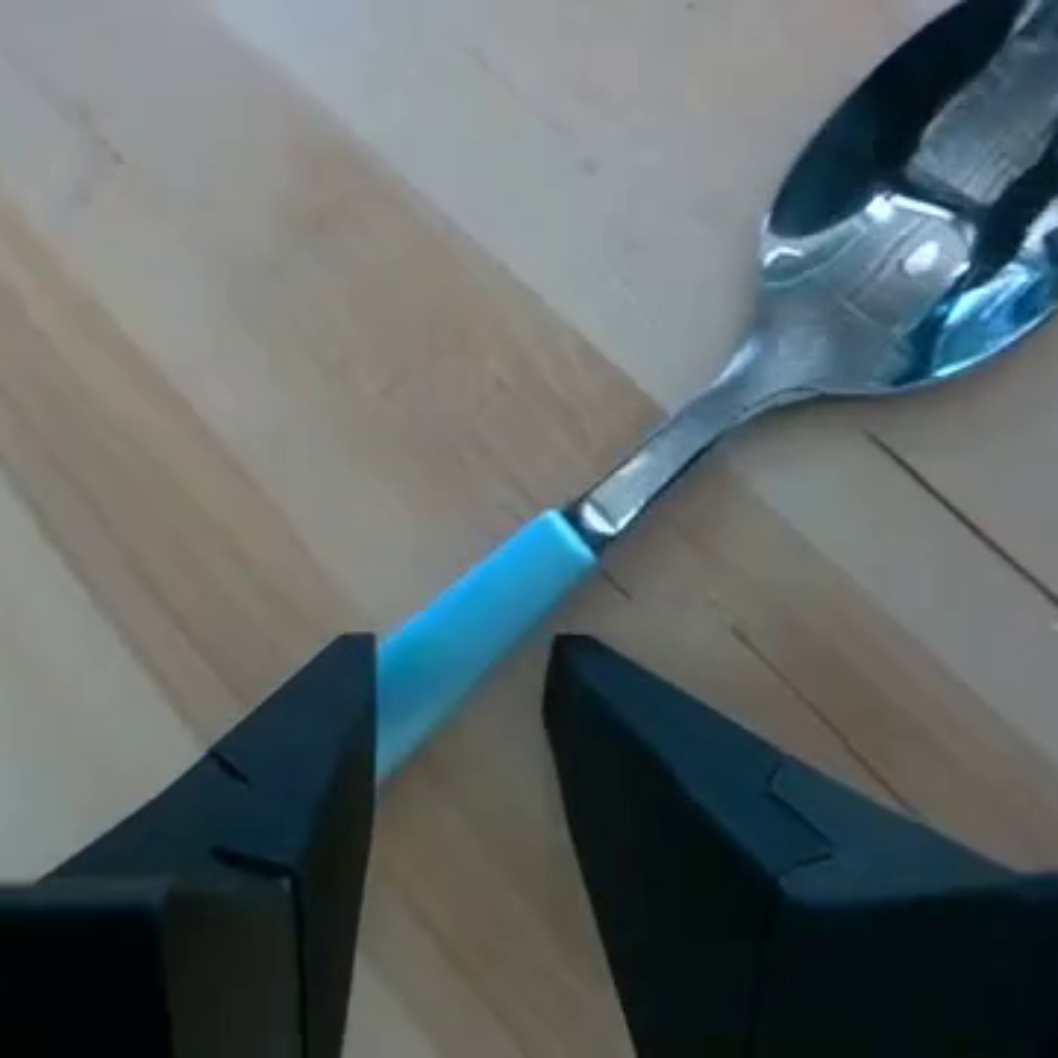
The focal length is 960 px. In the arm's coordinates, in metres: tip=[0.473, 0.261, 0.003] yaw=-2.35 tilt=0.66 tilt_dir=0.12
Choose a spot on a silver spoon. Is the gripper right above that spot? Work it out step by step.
Silver spoon: at (985, 171)
Going straight down, the gripper lands at: (494, 693)
Gap right in the picture ≈ 0.049 m
Gap up in the picture ≈ 0.047 m
Picture right, in the arm's axes = (cos(yaw), sin(yaw)) = (cos(-2.35), sin(-2.35)) = (-0.703, -0.711)
Picture up, in the arm's axes = (-sin(yaw), cos(yaw)) = (0.711, -0.703)
Move = gap right · picture right + gap up · picture up = 0.049 · (-0.703, -0.711) + 0.047 · (0.711, -0.703) = (-0.001, -0.068) m
Target = tip + move = (0.473, 0.261) + (-0.001, -0.068) = (0.472, 0.193) m
Length of the move = √((-0.001)² + (-0.068)²) = 0.068 m
Lined up (within 0.02 m)? 0.068 ≥ 0.02, so no
